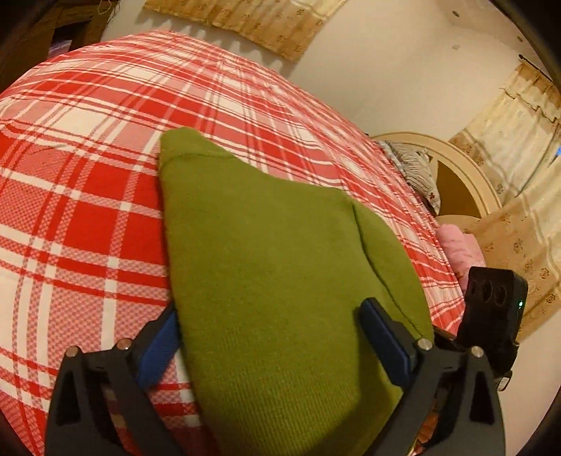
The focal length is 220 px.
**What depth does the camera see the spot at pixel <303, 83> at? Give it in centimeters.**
It's about 165.5 centimeters away.

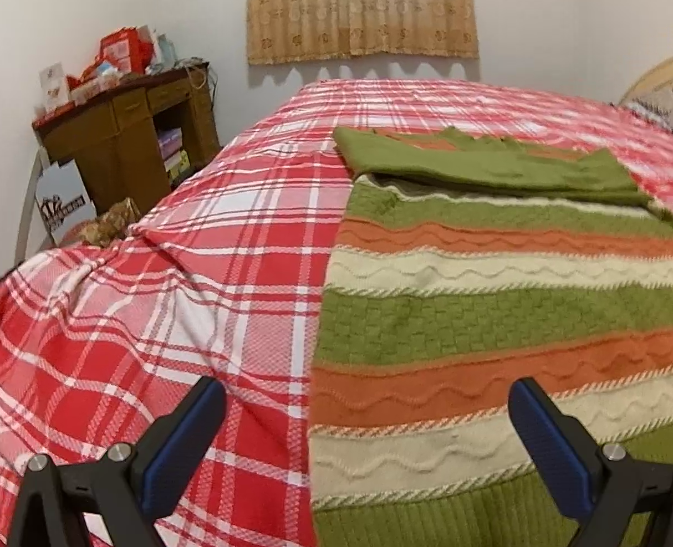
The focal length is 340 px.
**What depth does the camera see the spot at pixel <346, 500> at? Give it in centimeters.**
It's about 12.8 centimeters away.

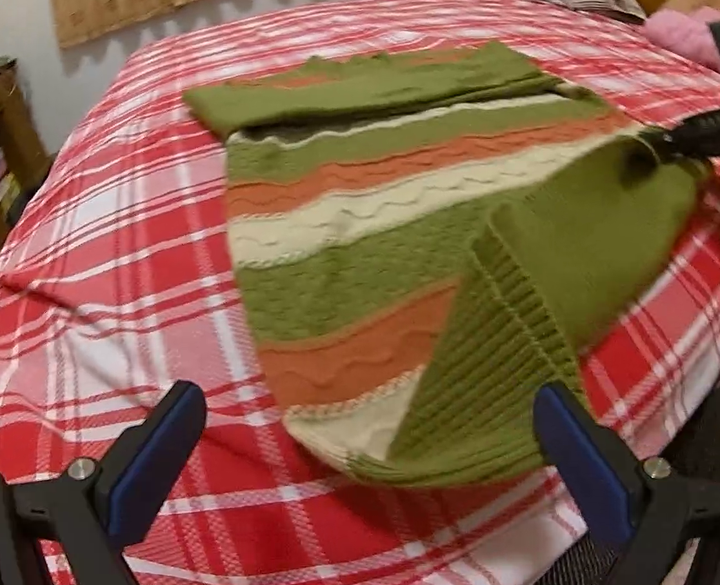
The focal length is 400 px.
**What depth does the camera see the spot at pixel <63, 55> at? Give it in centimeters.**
It's about 140.0 centimeters away.

